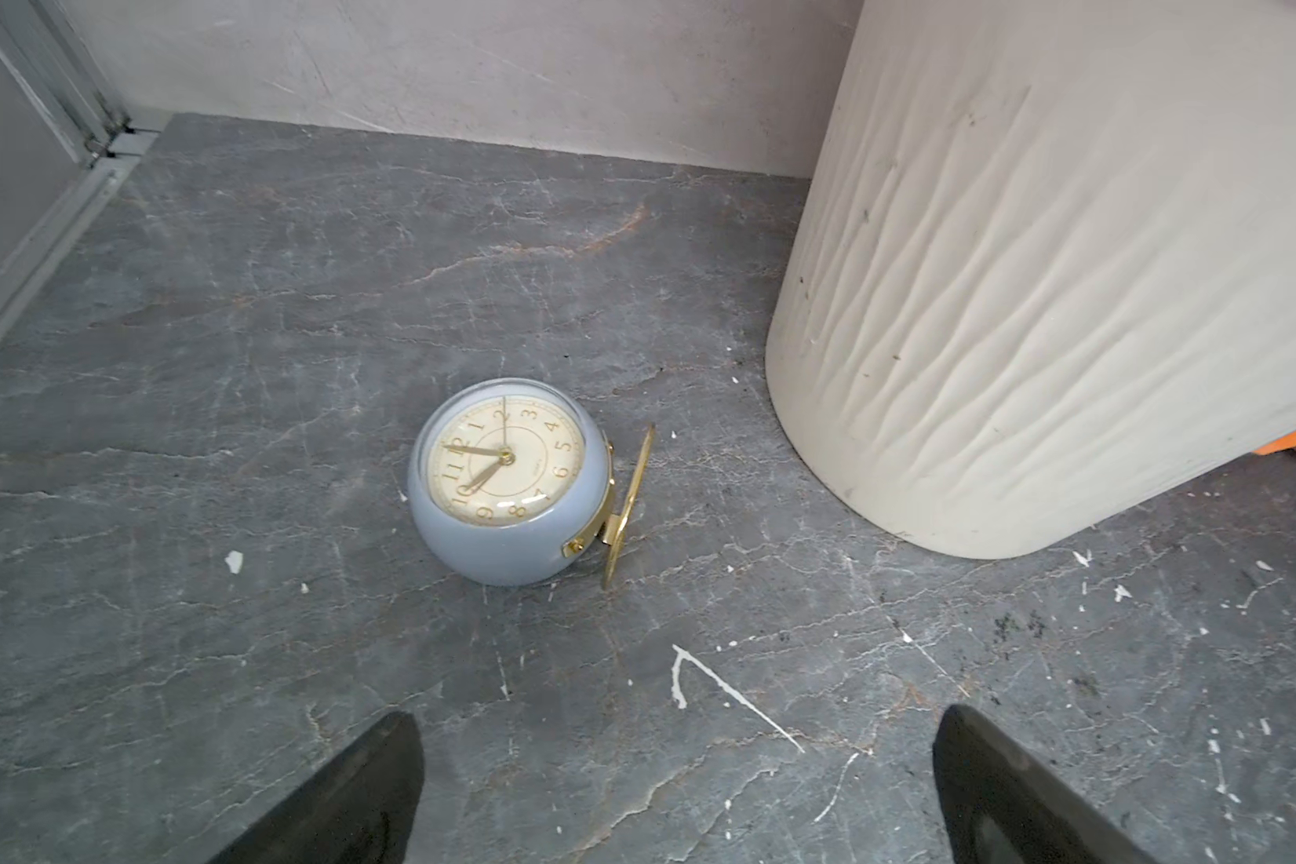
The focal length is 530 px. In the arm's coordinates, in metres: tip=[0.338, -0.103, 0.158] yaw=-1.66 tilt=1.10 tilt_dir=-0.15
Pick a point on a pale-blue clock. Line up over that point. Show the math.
Pale-blue clock: pixel (509, 489)
Going straight down, the gripper lands at: (629, 809)
Gap right in the picture ≈ -0.059 m
Gap up in the picture ≈ 0.104 m
Picture right, in the arm's axes = (cos(yaw), sin(yaw)) = (cos(-1.66), sin(-1.66)) = (-0.089, -0.996)
Picture up, in the arm's axes = (-sin(yaw), cos(yaw)) = (0.996, -0.089)
Move = gap right * picture right + gap up * picture up = -0.059 * (-0.089, -0.996) + 0.104 * (0.996, -0.089) = (0.109, 0.050) m
Target = tip + move = (0.338, -0.103) + (0.109, 0.050) = (0.447, -0.053) m
Distance to move = sqrt(0.109^2 + 0.050^2) = 0.120 m
Lined up before the move (within 0.02 m)? 0.120 >= 0.02, so no
